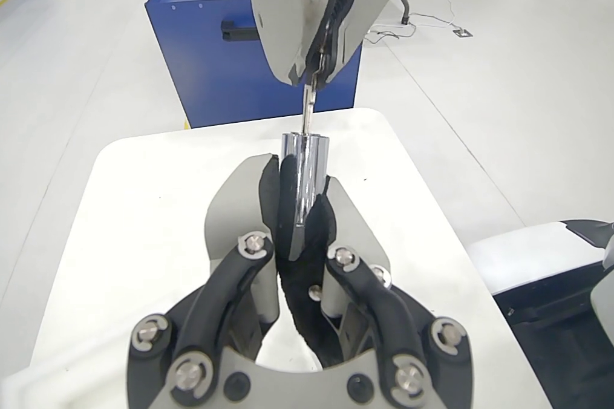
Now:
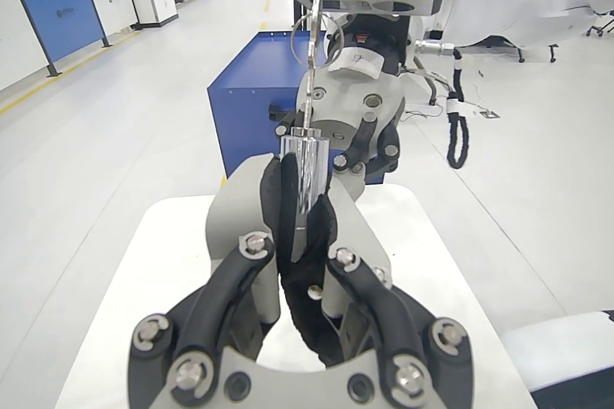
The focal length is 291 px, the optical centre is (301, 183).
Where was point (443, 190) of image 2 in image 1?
[414, 114]
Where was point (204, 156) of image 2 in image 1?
[163, 93]
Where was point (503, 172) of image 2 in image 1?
[473, 93]
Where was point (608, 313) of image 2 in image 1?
[565, 222]
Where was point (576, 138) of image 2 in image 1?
[546, 56]
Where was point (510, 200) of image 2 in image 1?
[478, 121]
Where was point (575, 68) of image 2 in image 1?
out of view
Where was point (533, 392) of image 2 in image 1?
[495, 296]
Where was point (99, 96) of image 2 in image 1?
[33, 33]
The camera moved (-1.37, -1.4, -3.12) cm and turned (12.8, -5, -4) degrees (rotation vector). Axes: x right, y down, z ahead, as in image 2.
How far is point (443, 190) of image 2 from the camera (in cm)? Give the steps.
Match in image 1: (414, 114)
Lens distortion: small
Corrected for the turn = (414, 114) rotated by (-12.8, 5, 4) degrees = (444, 188)
Disparity in y = 188 - 190 = -2 px, too small to triangulate
Estimated depth: about 165.9 cm
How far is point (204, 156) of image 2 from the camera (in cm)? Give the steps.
Match in image 1: (163, 93)
Lens distortion: small
Corrected for the turn = (163, 93) rotated by (-12.8, 5, 4) degrees = (202, 155)
Disparity in x = 202 - 204 = -2 px, too small to triangulate
Estimated depth: about 192.0 cm
